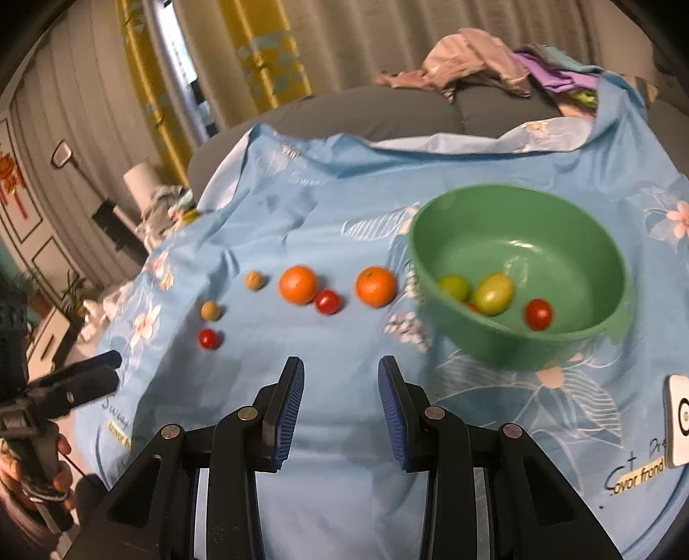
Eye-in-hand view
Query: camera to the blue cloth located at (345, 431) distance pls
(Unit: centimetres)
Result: 16
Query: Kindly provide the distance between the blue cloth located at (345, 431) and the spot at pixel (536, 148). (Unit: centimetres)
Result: 60
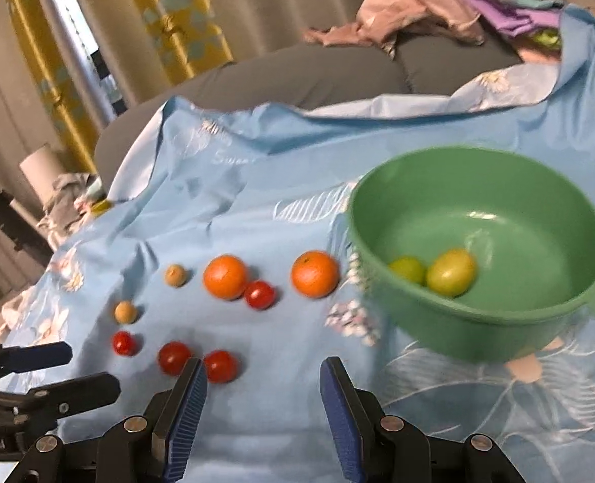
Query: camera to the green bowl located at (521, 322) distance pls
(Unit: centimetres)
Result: 12
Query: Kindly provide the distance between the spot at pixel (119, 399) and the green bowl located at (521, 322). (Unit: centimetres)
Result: 31
